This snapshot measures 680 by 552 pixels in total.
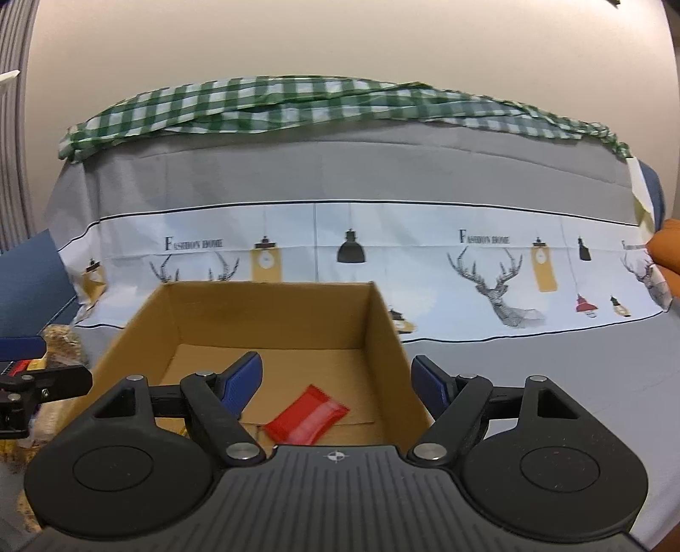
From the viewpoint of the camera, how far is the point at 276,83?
0.566 m

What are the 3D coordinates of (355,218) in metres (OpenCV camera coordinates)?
(0.034, -0.134, 0.619)

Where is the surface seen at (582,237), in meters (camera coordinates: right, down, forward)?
(0.649, -0.127, 0.653)

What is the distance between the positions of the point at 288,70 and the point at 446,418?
816mm

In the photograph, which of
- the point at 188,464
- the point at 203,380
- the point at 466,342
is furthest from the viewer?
the point at 466,342

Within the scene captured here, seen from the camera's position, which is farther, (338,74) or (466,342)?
(338,74)

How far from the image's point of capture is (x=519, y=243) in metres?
0.638

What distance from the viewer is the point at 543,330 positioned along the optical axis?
20.59 inches

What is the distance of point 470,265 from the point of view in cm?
62.8

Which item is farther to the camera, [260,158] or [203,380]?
[260,158]

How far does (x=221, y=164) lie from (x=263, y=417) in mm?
487

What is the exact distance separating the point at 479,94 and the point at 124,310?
1004 millimetres

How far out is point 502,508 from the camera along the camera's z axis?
3.8cm

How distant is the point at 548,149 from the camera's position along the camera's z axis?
2.086ft

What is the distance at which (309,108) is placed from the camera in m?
0.566

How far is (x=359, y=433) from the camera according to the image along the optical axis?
30.7 cm

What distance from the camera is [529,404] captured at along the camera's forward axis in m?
0.069

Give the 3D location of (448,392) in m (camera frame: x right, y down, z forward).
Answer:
(0.034, 0.033, 0.091)

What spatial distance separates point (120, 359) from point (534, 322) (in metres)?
0.675

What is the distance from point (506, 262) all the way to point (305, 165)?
1.561ft

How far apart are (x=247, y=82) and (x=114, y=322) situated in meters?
0.556

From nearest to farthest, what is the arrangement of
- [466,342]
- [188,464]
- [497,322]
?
[188,464], [466,342], [497,322]

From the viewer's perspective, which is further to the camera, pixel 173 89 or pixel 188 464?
pixel 173 89
